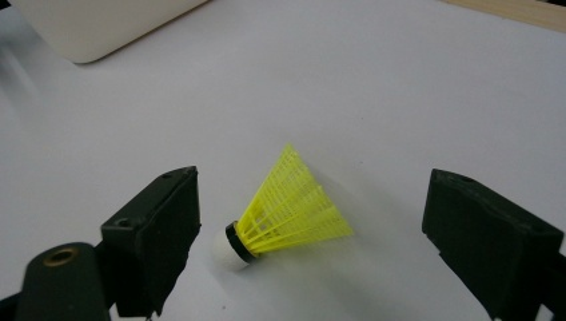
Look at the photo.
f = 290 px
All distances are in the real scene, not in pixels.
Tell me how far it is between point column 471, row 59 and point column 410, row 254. Approximately 0.20 metres.
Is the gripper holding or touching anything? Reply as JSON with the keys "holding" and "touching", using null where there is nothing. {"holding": null, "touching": null}
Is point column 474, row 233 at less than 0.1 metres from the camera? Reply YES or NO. YES
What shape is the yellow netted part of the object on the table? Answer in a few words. a flared cone
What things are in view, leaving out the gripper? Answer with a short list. a yellow and white shuttlecock, a white surface, part of a pale object with a rounded corner, a strip of light brown material
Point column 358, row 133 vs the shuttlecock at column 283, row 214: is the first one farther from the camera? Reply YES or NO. YES
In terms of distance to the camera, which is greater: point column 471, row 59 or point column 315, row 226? Farther: point column 471, row 59
